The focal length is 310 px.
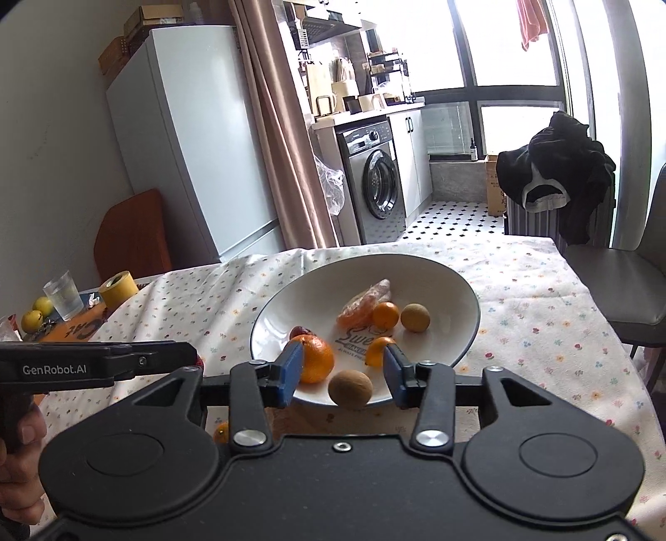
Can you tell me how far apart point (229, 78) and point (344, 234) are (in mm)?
1031

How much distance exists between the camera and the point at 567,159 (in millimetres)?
747

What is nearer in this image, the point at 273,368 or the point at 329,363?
the point at 273,368

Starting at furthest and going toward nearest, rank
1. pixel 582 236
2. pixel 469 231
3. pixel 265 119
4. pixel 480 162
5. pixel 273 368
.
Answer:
pixel 480 162, pixel 469 231, pixel 265 119, pixel 582 236, pixel 273 368

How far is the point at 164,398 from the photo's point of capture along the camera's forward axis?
7.3 centimetres

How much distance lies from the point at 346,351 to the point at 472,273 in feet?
0.592

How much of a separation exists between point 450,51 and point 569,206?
2.023 meters

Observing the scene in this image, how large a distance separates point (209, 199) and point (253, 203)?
0.201 m

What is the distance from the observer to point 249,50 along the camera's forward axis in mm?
934

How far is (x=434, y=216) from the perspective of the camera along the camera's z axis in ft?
7.820

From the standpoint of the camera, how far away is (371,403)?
0.185 m

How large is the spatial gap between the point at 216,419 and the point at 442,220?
2.298 metres

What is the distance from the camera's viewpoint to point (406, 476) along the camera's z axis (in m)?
0.046

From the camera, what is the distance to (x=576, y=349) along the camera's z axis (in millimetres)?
210

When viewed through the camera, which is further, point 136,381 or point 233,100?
point 233,100

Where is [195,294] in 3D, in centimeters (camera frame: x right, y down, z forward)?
(-23.7, 3.2, 45.9)

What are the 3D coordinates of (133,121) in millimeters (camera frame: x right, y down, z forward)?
(-801, -586, 885)

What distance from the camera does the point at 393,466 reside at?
0.161 feet

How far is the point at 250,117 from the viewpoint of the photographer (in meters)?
1.047

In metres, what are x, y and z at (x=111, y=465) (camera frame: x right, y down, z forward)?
(-0.044, 0.036, 0.038)

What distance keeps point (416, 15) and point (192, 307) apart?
112.57 inches

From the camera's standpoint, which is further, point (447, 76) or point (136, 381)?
point (447, 76)

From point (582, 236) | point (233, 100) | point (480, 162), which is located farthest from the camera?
point (480, 162)
